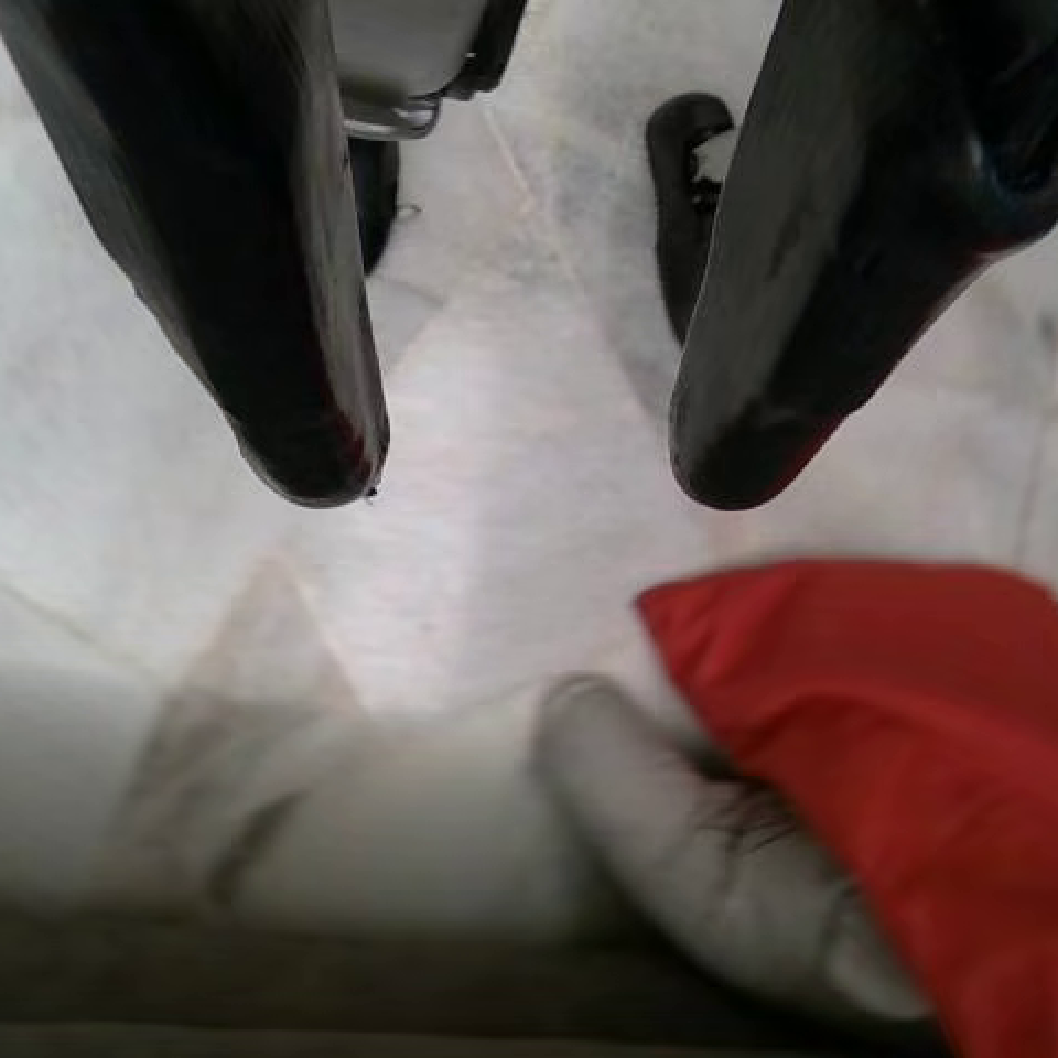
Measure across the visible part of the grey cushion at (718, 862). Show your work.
True size ~ 29.3 cm
Edges: (547, 691), (872, 1017)
Size in pixels = sqrt((872 - 547)**2 + (1017 - 691)**2) = 460 px
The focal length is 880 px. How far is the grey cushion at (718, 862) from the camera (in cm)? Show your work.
Distance = focal length * true size / size in pixels = 880 * 29.3 / 460 = 56.1 cm
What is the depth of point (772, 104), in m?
0.074
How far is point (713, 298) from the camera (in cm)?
9.1
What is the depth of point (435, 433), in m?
0.628
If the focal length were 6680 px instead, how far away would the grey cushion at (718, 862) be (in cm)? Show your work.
Distance = focal length * true size / size in pixels = 6680 * 29.3 / 460 = 425.5 cm
